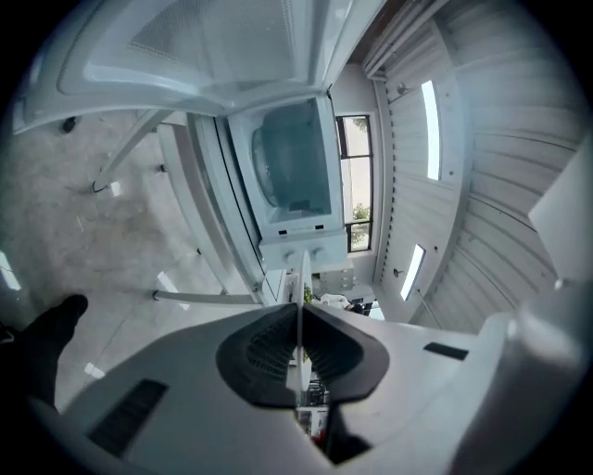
the surface at 343,110 depth (from camera) (feet): 7
the surface at 342,221 depth (from camera) (feet): 1
the surface at 388,276 depth (from camera) (feet): 11
the surface at 358,180 depth (from camera) (feet): 10
the surface at 344,273 depth (from camera) (feet): 11
the surface at 363,233 depth (from camera) (feet): 11
